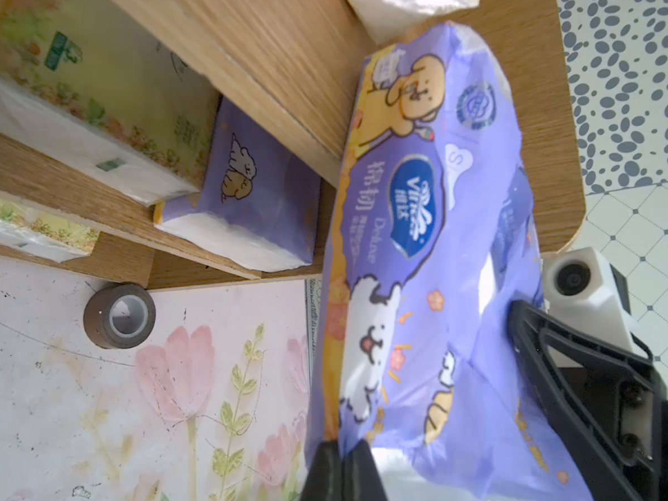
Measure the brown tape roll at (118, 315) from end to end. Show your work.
Actual size ≈ 5.6 cm
Endpoints: (116, 285), (122, 348)
Size in pixels = √((122 − 116)² + (348 − 285)²) = 63 px
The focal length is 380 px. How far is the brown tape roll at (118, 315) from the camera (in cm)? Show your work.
Depth = focal length × actual size / size in pixels = 380 × 5.6 / 63 = 33.8 cm
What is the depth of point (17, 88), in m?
0.140
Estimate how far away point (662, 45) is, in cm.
50.0
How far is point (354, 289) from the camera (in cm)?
9.8
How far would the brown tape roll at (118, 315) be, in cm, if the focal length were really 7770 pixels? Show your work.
Depth = focal length × actual size / size in pixels = 7770 × 5.6 / 63 = 690.7 cm
